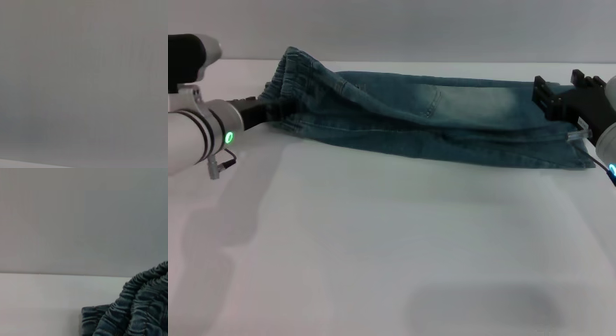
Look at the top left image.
Need depth of pixel (138, 75) from the camera.
A. 7 inches
B. 3 inches
C. 13 inches
D. 2 inches
=> C
Tell me how far it is between the pale grey wall at (87, 70) and pixel (138, 75).
A. 3 inches
B. 2 inches
=> A
Is the separation between the pale grey wall at (87, 70) and the camera under 6.2 inches?
A. No
B. Yes
=> A
How far does pixel (145, 69) lie from the point of view of this shot?
A. 26 inches
B. 3 inches
C. 13 inches
D. 7 inches
=> C
